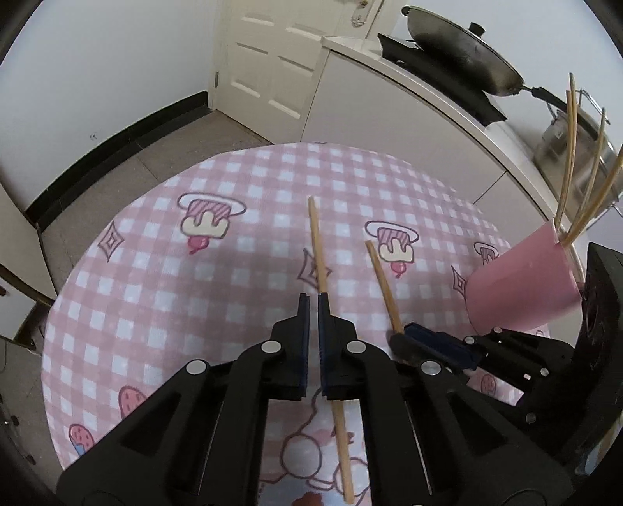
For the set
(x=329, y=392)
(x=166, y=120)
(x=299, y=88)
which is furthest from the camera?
(x=166, y=120)

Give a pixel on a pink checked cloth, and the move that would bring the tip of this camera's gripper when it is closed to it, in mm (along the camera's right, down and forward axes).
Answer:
[164,296], offset (-93, 1, -4)

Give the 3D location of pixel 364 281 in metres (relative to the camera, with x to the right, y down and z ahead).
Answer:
(0.037, 0.030, 0.171)

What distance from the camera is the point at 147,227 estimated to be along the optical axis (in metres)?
0.145

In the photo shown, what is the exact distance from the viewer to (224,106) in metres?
1.277

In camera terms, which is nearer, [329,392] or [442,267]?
[329,392]

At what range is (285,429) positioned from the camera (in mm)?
107

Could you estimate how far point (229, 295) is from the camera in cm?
14.1

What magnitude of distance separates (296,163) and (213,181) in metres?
0.079

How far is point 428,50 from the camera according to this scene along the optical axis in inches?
13.80

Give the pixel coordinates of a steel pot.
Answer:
(552,146)

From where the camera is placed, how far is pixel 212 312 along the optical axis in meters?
0.132

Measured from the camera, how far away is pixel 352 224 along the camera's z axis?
7.72 inches

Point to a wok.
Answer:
[463, 51]

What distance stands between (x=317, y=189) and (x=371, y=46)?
0.453m

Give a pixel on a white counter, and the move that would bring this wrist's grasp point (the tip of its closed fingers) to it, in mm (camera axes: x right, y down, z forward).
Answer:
[409,105], offset (162, -261, 208)

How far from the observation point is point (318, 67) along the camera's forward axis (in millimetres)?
379

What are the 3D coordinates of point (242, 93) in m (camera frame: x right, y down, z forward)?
(-0.402, -0.830, 1.140)

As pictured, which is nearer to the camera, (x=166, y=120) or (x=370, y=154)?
(x=370, y=154)

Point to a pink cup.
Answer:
[522,288]

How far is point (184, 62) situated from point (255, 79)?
474 millimetres

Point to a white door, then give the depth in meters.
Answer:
(273, 58), 0.899 meters

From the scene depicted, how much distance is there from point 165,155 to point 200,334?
1272 mm
